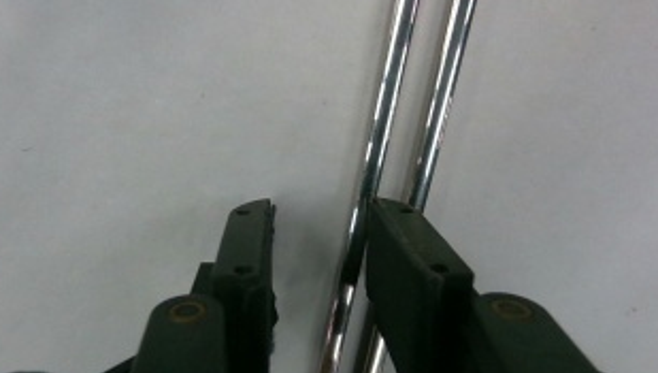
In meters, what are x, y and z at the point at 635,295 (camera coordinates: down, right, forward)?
(0.028, 0.078, 0.124)

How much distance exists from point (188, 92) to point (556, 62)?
0.292ft

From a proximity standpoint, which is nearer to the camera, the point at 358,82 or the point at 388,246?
the point at 388,246

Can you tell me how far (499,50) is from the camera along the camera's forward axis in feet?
0.382

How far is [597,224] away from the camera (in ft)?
0.400

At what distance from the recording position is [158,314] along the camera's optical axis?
0.064 meters

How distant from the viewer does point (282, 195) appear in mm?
111

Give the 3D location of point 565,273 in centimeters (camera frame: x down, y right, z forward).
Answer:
(2.2, 5.9, 12.2)

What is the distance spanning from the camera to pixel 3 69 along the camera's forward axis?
0.101 m

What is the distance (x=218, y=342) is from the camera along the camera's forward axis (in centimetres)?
5.9

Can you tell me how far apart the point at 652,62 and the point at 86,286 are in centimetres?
14.9

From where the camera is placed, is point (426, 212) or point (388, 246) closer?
point (388, 246)

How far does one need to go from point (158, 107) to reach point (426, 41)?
66mm

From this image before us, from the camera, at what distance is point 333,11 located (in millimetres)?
111

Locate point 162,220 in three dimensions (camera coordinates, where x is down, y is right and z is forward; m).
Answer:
(0.008, -0.040, 0.108)

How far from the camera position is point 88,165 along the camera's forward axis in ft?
0.344

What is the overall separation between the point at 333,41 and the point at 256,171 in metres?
0.036

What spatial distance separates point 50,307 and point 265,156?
0.212 feet

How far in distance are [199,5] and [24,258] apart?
0.074m

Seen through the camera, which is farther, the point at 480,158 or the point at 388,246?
the point at 480,158

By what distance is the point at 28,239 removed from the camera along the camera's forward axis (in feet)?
0.341
